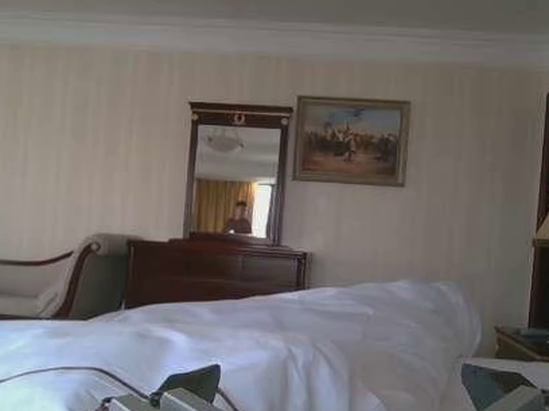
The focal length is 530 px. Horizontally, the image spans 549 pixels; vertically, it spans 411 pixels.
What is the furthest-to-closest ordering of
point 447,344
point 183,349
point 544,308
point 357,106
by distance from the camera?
point 357,106 > point 544,308 > point 447,344 > point 183,349

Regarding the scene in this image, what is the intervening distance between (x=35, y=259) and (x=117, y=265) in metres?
0.903

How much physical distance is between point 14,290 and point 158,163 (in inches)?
54.12

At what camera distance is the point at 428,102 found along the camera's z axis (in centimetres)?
372.0

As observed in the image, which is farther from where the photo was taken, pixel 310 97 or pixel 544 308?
pixel 310 97

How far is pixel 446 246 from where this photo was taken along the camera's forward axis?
3621mm

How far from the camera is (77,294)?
3.249 m

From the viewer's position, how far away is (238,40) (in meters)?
3.940

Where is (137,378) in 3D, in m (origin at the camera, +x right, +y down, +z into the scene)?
(-0.103, 0.130, 0.397)

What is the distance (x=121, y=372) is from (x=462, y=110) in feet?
12.028

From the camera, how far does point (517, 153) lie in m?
3.603

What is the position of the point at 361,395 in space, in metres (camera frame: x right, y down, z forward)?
(0.089, 0.197, 0.529)

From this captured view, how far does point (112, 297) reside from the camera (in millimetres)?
3559

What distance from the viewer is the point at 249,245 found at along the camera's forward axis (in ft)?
12.343

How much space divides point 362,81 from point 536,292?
1.874 metres

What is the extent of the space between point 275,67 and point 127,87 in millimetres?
1091

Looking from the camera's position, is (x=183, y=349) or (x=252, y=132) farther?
(x=252, y=132)

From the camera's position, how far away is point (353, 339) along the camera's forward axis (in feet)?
3.001

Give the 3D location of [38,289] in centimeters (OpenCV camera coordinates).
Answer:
(-167.8, 60.5, 385.5)

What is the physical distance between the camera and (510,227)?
356.8cm

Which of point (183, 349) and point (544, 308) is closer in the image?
point (183, 349)

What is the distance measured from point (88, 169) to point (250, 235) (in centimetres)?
130.4

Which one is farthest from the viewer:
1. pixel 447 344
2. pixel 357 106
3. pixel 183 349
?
pixel 357 106
